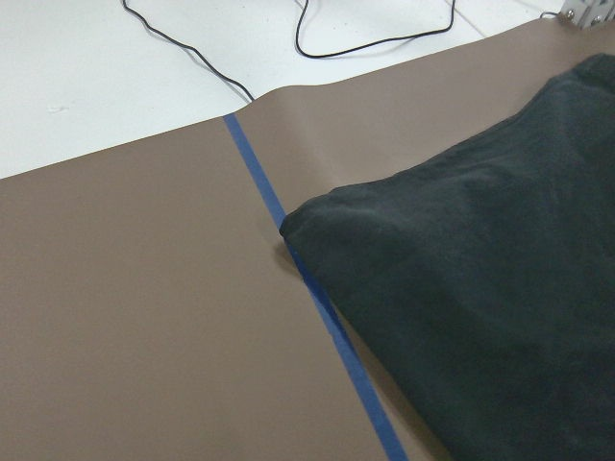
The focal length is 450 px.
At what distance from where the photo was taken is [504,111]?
1.297ft

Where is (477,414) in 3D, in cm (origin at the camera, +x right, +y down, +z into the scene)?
(9.6, 10.3, 25.3)

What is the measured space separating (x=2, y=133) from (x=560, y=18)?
0.617 m

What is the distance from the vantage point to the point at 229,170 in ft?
1.143

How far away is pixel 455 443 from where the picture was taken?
0.245 m

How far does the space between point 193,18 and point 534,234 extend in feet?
1.789

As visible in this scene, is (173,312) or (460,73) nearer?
(173,312)

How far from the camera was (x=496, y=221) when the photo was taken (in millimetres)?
320

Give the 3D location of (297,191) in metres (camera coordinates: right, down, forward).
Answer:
(-0.008, -0.032, 0.340)

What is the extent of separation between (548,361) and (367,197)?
0.155 metres

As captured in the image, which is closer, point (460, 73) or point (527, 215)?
point (527, 215)

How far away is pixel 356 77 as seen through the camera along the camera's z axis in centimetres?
41.1

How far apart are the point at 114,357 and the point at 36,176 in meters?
0.165

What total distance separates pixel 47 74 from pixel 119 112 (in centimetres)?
12.4

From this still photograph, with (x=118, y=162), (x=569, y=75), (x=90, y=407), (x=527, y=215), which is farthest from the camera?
(x=569, y=75)

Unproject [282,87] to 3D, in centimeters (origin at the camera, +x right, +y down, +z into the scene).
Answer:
(-2.2, -12.8, 39.5)

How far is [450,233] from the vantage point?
30.8 centimetres

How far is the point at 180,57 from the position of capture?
1.923 ft

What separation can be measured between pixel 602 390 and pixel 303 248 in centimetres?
20.0

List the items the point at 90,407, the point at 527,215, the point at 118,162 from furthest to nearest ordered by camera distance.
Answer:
the point at 118,162 → the point at 527,215 → the point at 90,407

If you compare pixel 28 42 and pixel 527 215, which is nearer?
pixel 527 215

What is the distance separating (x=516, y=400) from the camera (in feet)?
0.847

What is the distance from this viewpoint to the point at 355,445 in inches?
9.72
